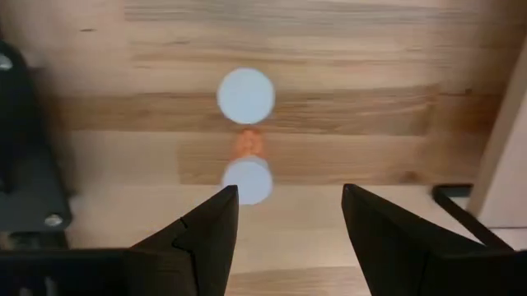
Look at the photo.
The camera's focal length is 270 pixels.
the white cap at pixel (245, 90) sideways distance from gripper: 2.0 cm left.
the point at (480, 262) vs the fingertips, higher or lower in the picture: Lower.
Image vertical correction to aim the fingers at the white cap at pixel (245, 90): Up.
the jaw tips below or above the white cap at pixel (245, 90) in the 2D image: Below.
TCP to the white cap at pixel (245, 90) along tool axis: 2.9 cm.
